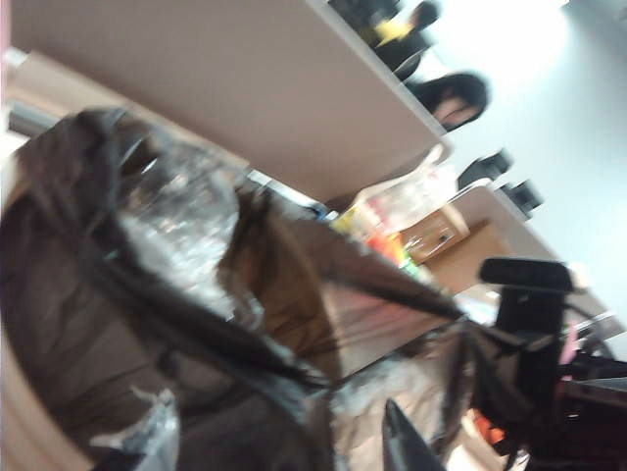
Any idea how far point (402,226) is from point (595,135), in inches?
183.7
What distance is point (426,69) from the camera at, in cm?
212.6
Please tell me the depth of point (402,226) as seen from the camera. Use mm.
1044
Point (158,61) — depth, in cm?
66.6
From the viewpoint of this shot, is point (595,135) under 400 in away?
Yes
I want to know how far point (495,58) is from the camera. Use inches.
217.7
